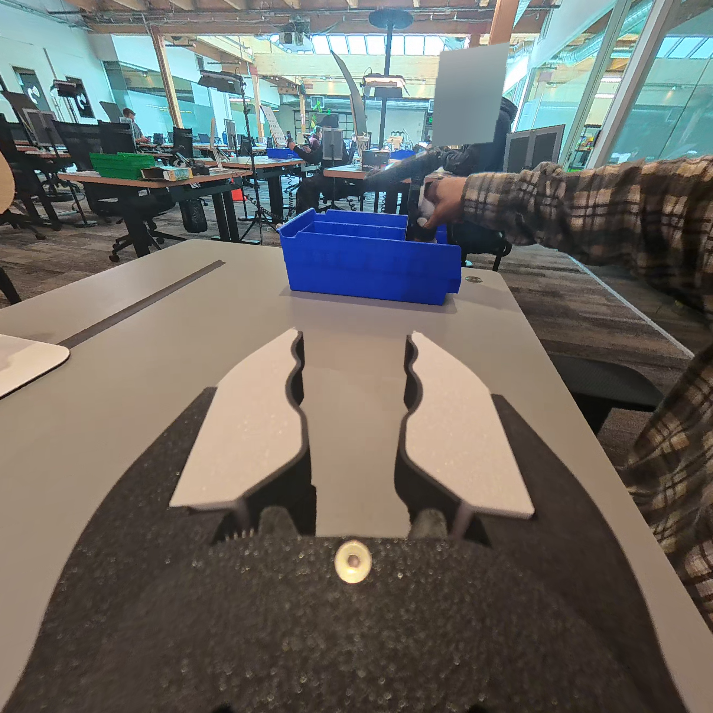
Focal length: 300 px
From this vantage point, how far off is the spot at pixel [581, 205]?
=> 40.3 centimetres
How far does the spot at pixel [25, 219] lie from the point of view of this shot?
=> 321.1 centimetres
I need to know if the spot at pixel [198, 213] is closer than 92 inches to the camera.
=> no
